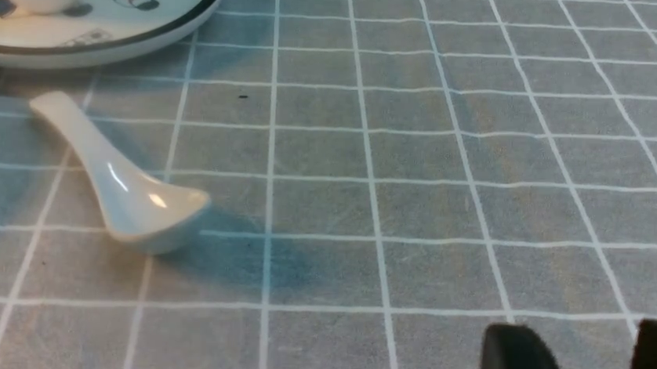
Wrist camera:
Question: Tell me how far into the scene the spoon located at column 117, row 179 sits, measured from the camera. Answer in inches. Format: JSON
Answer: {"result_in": 12.6}

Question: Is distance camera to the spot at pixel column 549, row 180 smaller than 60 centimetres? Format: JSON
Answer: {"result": true}

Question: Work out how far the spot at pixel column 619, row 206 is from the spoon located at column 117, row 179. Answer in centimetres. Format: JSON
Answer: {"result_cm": 23.5}

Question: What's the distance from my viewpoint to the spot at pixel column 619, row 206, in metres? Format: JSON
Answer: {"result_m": 0.340}

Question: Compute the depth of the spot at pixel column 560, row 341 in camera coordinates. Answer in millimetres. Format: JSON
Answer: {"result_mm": 278}

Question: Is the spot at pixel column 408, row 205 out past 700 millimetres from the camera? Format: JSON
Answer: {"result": false}

